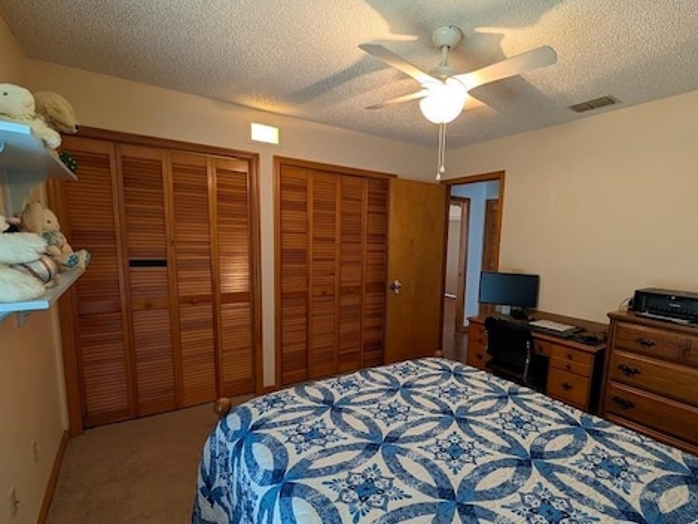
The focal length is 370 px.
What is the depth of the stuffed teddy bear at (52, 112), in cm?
158.2
